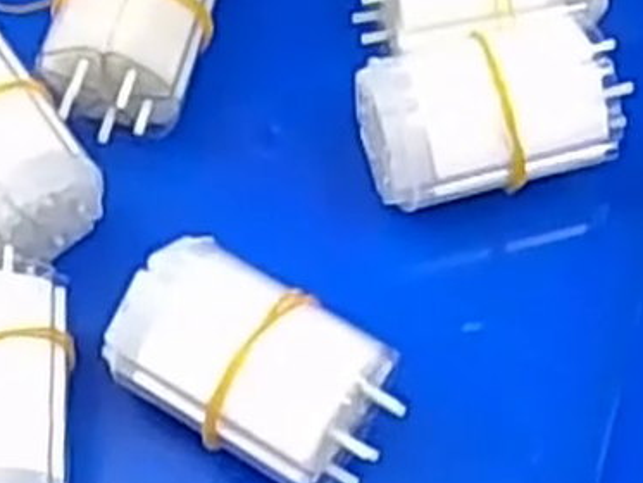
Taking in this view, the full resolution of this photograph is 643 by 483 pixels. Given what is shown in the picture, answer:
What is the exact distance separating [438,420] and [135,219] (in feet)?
0.305

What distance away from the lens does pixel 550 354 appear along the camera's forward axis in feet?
1.103

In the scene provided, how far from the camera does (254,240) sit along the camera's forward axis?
0.356m

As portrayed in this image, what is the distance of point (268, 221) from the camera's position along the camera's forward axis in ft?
1.176

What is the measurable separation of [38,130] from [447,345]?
4.53 inches

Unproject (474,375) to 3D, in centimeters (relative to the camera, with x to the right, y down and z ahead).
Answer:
(3.8, 3.3, 33.7)

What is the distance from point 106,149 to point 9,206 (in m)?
0.043

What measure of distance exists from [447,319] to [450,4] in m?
0.081

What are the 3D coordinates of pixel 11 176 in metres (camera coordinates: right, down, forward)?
(-0.073, -0.015, 0.315)

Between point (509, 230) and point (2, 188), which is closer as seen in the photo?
point (2, 188)

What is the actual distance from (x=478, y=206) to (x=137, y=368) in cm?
10.8

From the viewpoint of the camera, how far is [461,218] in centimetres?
36.1

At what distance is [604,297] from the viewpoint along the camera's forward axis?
342 millimetres

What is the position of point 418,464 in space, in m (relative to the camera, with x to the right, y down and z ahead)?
(0.023, 0.054, 0.329)

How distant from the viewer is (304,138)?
369mm

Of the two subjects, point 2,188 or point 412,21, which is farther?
point 412,21

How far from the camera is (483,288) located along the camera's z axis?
35.1cm

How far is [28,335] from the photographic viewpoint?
0.982 ft

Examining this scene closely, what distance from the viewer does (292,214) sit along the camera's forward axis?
36.0 centimetres

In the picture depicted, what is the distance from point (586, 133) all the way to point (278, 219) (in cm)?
8.4
